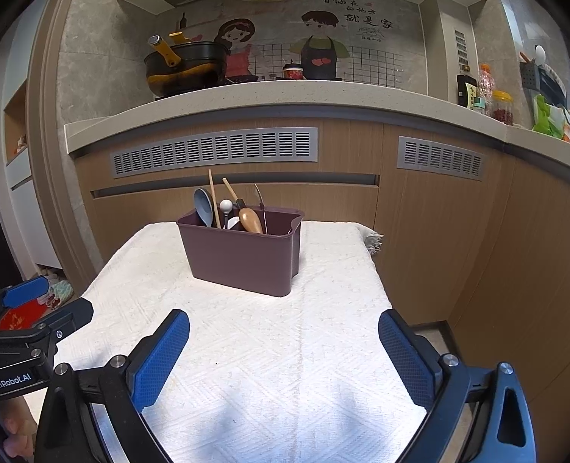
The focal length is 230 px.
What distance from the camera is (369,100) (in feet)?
1.366

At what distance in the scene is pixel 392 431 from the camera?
145 millimetres

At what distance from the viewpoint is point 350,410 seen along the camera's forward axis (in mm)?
176

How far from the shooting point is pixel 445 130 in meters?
0.438

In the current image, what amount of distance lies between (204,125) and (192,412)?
0.545 m

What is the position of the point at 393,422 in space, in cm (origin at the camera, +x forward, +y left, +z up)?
(15.4, -10.9, -18.7)

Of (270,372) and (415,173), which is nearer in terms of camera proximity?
(270,372)

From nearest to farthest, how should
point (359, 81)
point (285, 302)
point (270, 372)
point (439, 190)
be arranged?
point (270, 372), point (285, 302), point (439, 190), point (359, 81)

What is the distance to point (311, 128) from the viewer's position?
478mm

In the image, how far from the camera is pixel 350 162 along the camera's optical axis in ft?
1.660

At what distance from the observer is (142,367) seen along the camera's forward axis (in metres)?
0.061

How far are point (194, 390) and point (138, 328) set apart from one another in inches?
5.44

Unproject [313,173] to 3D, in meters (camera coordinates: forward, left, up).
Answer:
(0.532, -0.065, 0.136)

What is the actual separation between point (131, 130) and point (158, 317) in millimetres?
504

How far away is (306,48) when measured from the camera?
0.807 metres

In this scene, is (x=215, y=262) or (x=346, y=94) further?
(x=346, y=94)

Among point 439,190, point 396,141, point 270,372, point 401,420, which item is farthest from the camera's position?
point 439,190

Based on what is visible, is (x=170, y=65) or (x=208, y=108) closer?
(x=208, y=108)

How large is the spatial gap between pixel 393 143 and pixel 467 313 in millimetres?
642

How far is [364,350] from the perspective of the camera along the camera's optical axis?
0.798 ft

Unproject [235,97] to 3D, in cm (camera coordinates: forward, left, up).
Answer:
(43.5, 10.4, 28.9)

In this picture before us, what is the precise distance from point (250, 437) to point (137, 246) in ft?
1.543

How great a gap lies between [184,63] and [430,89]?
1.040m
